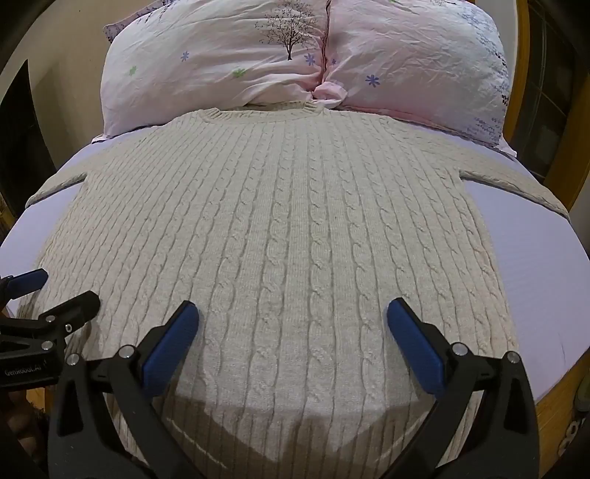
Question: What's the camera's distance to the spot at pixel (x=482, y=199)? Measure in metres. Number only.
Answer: 0.188

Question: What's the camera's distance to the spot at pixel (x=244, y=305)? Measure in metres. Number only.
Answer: 0.116

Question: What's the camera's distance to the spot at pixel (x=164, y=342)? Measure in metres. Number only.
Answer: 0.073

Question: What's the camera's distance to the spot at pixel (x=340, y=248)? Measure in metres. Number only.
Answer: 0.143

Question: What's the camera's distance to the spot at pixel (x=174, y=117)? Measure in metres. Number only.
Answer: 0.346

